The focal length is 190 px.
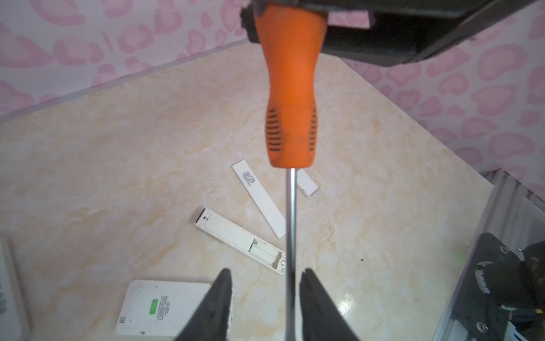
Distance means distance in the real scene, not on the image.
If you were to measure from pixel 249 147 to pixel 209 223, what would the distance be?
166 millimetres

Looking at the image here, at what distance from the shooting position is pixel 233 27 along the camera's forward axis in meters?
0.548

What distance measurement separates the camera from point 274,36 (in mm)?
66

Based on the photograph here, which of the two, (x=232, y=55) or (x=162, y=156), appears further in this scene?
(x=232, y=55)

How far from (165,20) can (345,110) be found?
1.542 ft

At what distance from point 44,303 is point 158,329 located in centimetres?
14.9

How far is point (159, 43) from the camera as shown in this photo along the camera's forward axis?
45.0cm

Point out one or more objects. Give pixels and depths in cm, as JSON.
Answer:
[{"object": "long flat white cover plate", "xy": [263, 203], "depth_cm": 34.1}]

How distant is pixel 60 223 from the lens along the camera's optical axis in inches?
11.03

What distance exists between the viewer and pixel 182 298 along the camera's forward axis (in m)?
0.251

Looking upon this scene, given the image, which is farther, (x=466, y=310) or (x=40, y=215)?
(x=466, y=310)

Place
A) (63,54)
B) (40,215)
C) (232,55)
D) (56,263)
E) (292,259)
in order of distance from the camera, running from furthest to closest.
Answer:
(232,55)
(63,54)
(40,215)
(56,263)
(292,259)

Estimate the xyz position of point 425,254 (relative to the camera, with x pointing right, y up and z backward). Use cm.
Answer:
(30.0, -14.7, -35.5)

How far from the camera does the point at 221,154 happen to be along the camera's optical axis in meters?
0.377

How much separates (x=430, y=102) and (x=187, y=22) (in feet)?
2.250

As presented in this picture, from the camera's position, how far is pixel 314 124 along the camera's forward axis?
7.5 cm

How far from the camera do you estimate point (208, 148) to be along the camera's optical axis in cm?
37.9

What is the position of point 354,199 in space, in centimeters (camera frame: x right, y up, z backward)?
(17.9, -5.5, -38.2)
